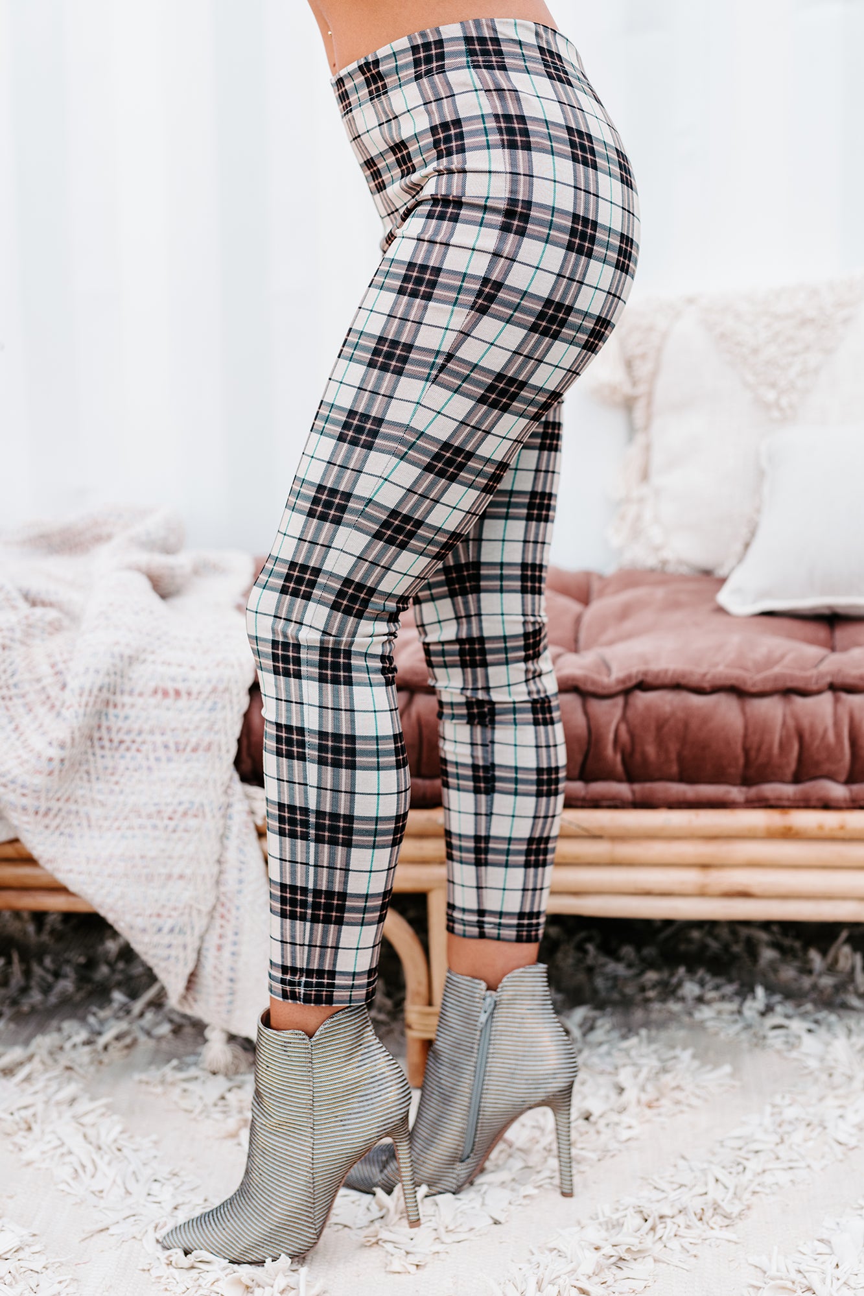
Camera-to-ankle boot located at [307, 1138] range in cm? Round it. Number only. 124
Estimate how far from the lens the boot side zipper is. Measure in cm. Round it. Number only. 136
distance camera the spot at pixel [319, 1073]
Measure in cm. Round it. Number only. 125
Work out how far the spot at pixel [225, 983] is from the camera's viewpoint. Measure in cm. Round it. Number only. 157
Determine whether the spot at pixel [216, 999] or the spot at pixel [468, 426] is closer to the camera. spot at pixel [468, 426]
How much is the distance from the ankle boot located at [307, 1138] to the boot side zipper located at [479, 1071] in cm? Round it. Number only. 20
